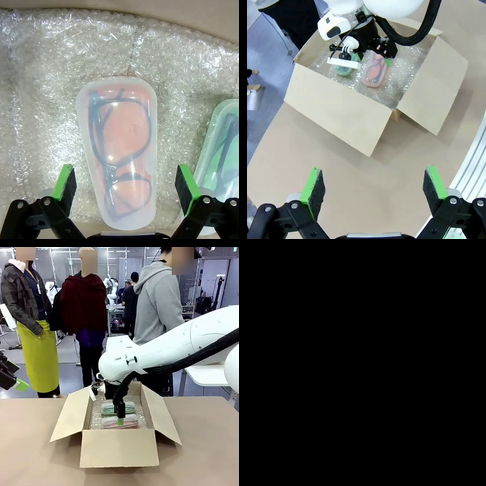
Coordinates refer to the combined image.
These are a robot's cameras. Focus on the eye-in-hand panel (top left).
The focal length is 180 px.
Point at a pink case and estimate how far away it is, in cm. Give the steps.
Position in the image: (121, 149)
Endpoints: (85, 153), (156, 153)
Span in the image = 156 − 85 = 71 px
Physical span ≈ 6.9 cm
Depth = focal length × physical span ÷ span in the image = 180 × 6.9 ÷ 71 = 17.5 cm
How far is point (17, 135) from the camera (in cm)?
16.7
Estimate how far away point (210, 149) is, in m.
0.15
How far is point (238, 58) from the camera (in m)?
0.14
